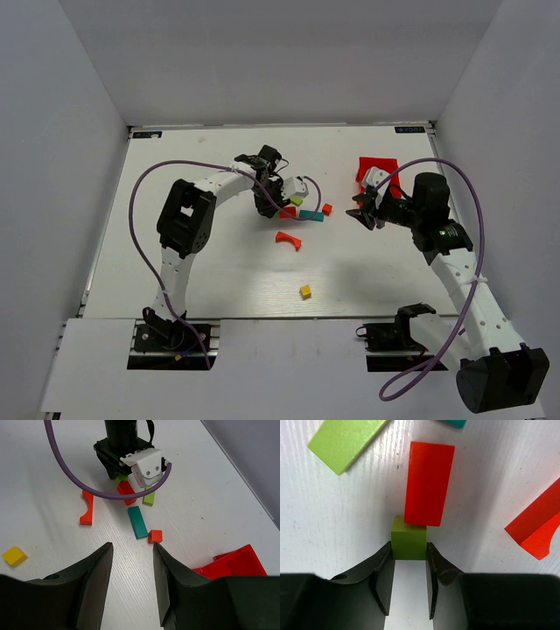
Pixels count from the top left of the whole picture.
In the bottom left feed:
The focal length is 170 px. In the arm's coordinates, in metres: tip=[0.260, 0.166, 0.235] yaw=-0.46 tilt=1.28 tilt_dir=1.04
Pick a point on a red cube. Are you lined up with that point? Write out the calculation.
Red cube: at (155, 536)
Where the gripper would land, going straight down: (111, 574)
Offset right in the picture ≈ 0.089 m
Offset up in the picture ≈ 0.082 m
Picture right, in the arm's axes = (cos(yaw), sin(yaw)) = (cos(-0.46), sin(-0.46)) = (0.896, -0.444)
Picture up, in the arm's axes = (-sin(yaw), cos(yaw)) = (0.444, 0.896)
Move = offset right × picture right + offset up × picture up = 0.089 × (0.896, -0.444) + 0.082 × (0.444, 0.896) = (0.116, 0.034) m
Goal = tip + move = (0.260, 0.166) + (0.116, 0.034) = (0.376, 0.200) m
Distance to move = √(0.116² + 0.034²) = 0.121 m
Lined up (within 0.02 m)? 0.121 ≥ 0.02, so no
